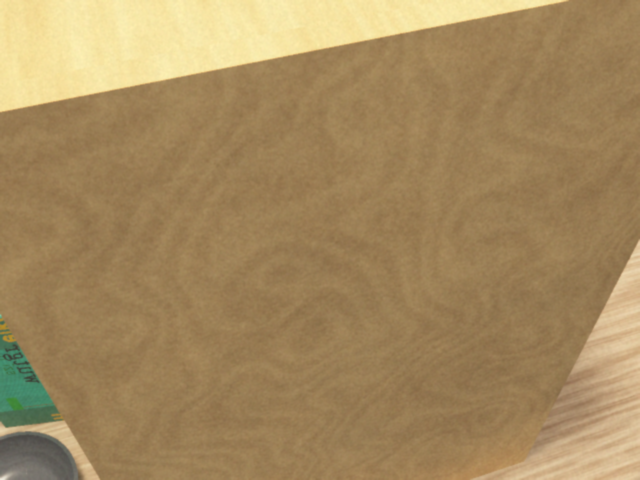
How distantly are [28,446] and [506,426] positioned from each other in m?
0.36

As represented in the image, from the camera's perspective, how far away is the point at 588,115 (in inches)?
11.04

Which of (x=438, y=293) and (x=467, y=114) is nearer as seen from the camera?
(x=467, y=114)

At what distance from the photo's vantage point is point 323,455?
443mm

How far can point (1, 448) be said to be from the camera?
22.21 inches

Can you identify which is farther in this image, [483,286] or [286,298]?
[483,286]

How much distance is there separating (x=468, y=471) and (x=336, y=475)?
5.11 inches

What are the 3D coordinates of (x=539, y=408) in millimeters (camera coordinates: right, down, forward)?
(151, 116, 499)

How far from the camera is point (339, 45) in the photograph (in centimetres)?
21.9

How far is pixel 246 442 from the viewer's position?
397 millimetres

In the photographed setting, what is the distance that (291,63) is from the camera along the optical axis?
0.716 ft

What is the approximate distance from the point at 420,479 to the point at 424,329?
21.1 cm

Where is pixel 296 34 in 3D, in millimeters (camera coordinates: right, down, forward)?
(-7, -63, 222)

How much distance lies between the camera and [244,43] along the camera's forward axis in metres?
0.22

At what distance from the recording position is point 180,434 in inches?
14.46

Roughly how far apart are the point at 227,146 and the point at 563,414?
468 millimetres

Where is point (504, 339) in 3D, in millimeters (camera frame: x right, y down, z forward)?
(102, 55, 402)

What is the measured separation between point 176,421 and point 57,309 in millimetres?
112

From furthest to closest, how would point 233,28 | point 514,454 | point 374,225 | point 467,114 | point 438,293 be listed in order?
1. point 514,454
2. point 438,293
3. point 374,225
4. point 467,114
5. point 233,28

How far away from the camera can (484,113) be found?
0.856ft

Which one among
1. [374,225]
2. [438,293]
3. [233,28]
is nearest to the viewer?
[233,28]

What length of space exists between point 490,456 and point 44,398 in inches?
13.59

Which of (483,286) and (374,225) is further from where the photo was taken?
(483,286)
